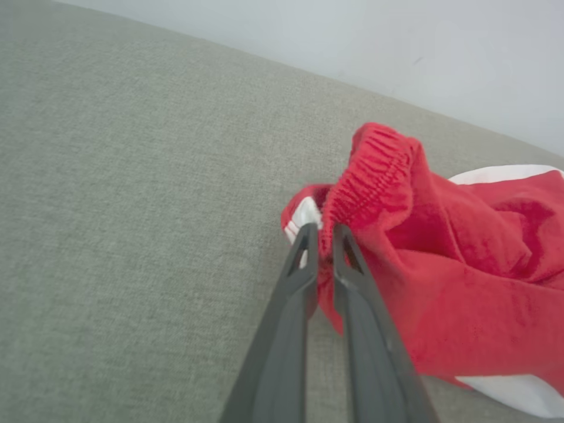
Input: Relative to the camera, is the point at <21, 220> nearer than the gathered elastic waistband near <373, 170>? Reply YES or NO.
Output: NO
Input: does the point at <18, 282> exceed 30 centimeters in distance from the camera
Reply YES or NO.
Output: NO
